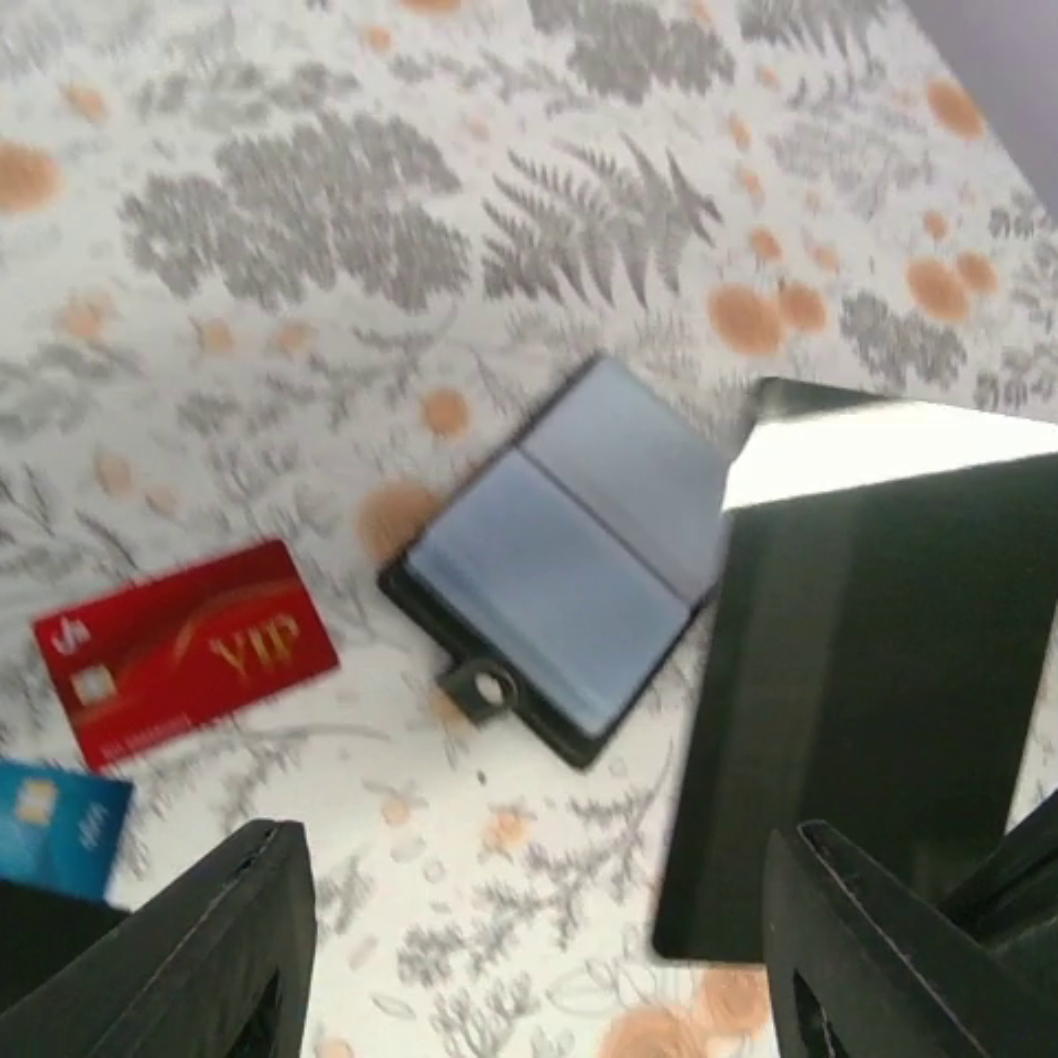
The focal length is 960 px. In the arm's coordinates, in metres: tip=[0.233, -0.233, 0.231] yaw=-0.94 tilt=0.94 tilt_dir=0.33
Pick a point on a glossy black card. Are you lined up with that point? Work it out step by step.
Glossy black card: pixel (902, 501)
Going straight down, the gripper lands at: (262, 947)
Gap right in the picture ≈ 0.052 m
Gap up in the picture ≈ 0.050 m
Picture right, in the arm's axes = (cos(yaw), sin(yaw)) = (cos(-0.94), sin(-0.94)) = (0.590, -0.808)
Picture up, in the arm's axes = (-sin(yaw), cos(yaw)) = (0.808, 0.590)
Move = gap right * picture right + gap up * picture up = 0.052 * (0.590, -0.808) + 0.050 * (0.808, 0.590) = (0.071, -0.013) m
New position = tip + move = (0.233, -0.233) + (0.071, -0.013) = (0.304, -0.246) m
Length of the move = sqrt(0.071^2 + (-0.013)^2) = 0.072 m
Lined up (within 0.02 m)? 0.072 >= 0.02, so no
